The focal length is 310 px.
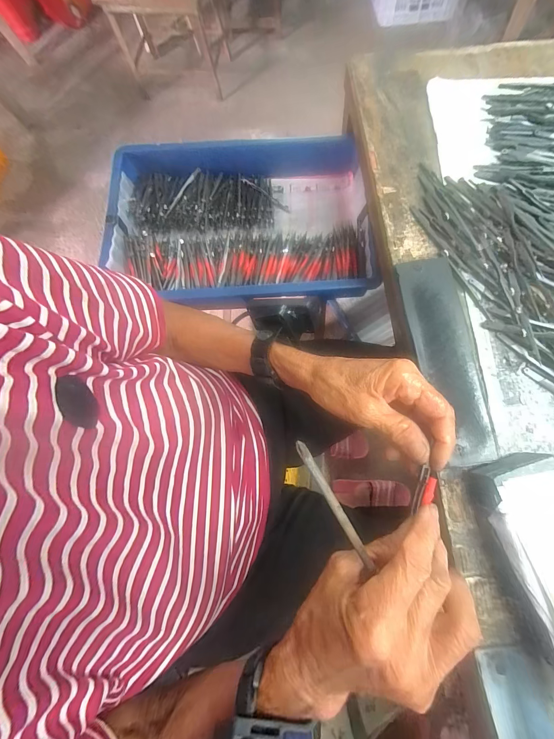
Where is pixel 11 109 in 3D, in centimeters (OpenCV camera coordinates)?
(-99.6, -100.8, 124.1)

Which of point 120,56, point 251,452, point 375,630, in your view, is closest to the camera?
point 375,630

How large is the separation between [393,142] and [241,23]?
4.567ft

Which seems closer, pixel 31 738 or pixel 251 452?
pixel 31 738

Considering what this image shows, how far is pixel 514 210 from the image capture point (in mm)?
308

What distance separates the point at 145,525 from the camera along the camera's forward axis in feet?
0.807

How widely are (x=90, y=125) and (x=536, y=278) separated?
1.611m

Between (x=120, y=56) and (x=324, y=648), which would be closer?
(x=324, y=648)

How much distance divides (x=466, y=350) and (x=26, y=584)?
36.2cm

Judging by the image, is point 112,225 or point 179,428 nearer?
point 179,428

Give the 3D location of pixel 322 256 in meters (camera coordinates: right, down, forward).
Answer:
(0.080, -0.193, 0.500)

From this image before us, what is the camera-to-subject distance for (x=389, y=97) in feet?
1.242

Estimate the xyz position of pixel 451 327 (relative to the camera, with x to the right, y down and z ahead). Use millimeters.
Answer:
(185, -47, 305)

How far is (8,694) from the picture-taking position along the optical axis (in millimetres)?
193

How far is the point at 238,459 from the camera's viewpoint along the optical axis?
330 millimetres

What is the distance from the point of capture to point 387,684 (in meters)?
0.164

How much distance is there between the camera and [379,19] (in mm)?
1219

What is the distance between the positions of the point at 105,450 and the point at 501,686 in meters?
0.356

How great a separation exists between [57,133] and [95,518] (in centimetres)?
160.3

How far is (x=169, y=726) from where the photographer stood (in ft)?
0.878

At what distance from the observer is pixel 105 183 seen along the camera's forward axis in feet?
3.789

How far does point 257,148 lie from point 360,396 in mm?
492

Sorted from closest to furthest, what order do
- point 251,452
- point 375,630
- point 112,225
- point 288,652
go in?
point 375,630 < point 288,652 < point 251,452 < point 112,225
